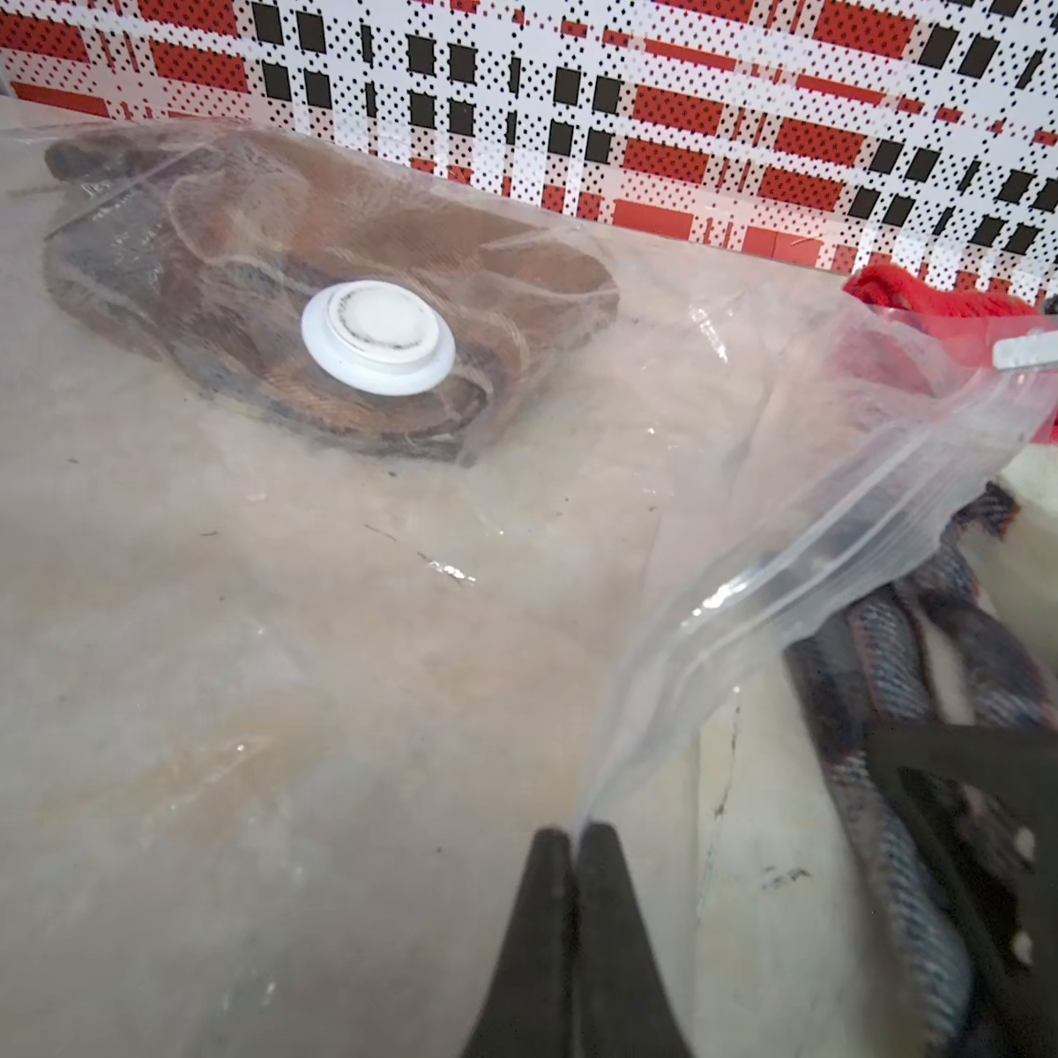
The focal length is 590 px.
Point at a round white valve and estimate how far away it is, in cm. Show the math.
Pixel: (376, 336)
Opposite edges: (303, 338), (453, 338)
Size in the image = 453 - 303 = 150 px
Actual size ~ 6.1 cm
Distance = focal length * actual size / size in the image = 590 * 6.1 / 150 = 24.0 cm
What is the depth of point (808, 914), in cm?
15.9
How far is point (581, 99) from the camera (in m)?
0.456
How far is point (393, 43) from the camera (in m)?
0.434
